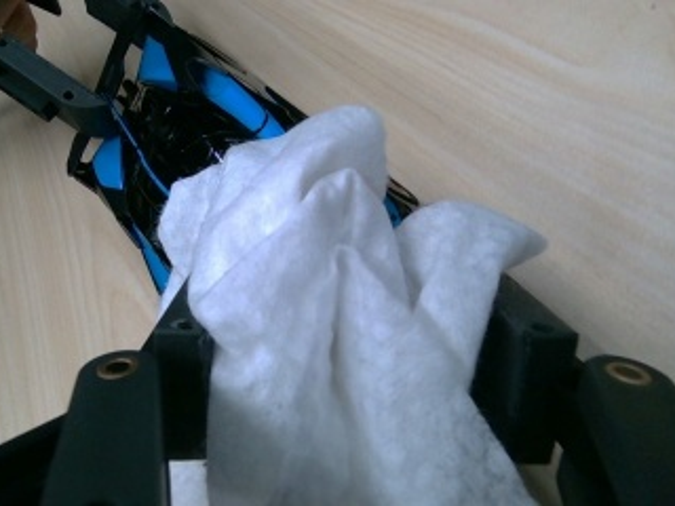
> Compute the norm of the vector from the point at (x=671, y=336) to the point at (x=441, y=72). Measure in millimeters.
99 mm.
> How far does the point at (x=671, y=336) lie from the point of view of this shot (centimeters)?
9.8 cm.
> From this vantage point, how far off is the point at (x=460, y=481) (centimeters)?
6.7 cm.
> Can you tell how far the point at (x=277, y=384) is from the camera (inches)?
2.7 in.
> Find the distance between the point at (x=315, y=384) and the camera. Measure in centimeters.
7.0 cm.
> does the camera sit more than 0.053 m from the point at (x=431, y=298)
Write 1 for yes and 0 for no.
1
